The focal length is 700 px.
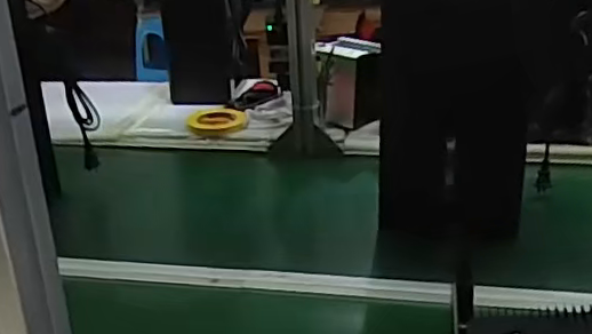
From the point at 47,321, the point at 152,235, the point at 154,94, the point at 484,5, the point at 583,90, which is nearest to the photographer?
the point at 47,321

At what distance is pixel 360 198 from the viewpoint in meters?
1.250

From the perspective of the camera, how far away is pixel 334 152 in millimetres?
1238

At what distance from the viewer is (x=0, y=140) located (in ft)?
1.064

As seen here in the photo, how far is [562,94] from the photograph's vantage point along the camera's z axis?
109.6 centimetres

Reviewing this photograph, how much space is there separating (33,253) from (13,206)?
31 mm

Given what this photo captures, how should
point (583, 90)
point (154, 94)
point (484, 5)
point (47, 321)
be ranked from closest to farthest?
1. point (47, 321)
2. point (484, 5)
3. point (583, 90)
4. point (154, 94)

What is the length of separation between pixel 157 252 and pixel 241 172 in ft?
0.729

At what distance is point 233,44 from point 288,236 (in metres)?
0.431

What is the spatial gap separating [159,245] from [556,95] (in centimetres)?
75.5

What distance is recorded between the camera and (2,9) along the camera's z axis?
32.2 cm

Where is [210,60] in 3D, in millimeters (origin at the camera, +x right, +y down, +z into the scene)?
(-180, -226, 1476)

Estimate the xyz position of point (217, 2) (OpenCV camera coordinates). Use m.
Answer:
(-0.161, -0.337, 1.439)

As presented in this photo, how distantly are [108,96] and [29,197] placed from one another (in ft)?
4.039

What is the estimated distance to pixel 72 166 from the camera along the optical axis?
1.156 meters

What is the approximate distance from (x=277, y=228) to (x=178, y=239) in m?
0.208

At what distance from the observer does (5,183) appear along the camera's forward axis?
1.085 feet

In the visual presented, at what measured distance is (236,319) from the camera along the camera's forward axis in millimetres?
819

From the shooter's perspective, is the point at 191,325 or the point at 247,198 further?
the point at 247,198

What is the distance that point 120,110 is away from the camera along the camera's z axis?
1461 mm

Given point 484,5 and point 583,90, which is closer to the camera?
point 484,5

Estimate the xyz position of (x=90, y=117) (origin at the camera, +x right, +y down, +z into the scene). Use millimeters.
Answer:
(-338, -82, 1150)
